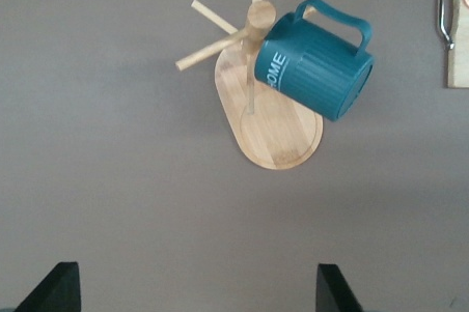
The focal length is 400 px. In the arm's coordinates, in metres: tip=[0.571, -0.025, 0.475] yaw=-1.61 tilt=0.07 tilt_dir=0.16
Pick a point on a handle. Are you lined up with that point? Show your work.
Handle: at (361, 25)
Where the gripper would land: (221, 167)
Gap right in the picture ≈ 0.134 m
Gap up in the picture ≈ 0.155 m
Picture right, in the arm's axes = (cos(yaw), sin(yaw)) = (cos(-1.61), sin(-1.61)) = (-0.039, -0.999)
Picture up, in the arm's axes = (-sin(yaw), cos(yaw)) = (0.999, -0.039)
Move = gap right × picture right + gap up × picture up = 0.134 × (-0.039, -0.999) + 0.155 × (0.999, -0.039) = (0.150, -0.140) m
Target = tip + move = (0.571, -0.025) + (0.150, -0.140) = (0.721, -0.165) m
Distance to move = √(0.150² + (-0.140)²) = 0.205 m
Lined up (within 0.02 m)? 0.205 ≥ 0.02, so no
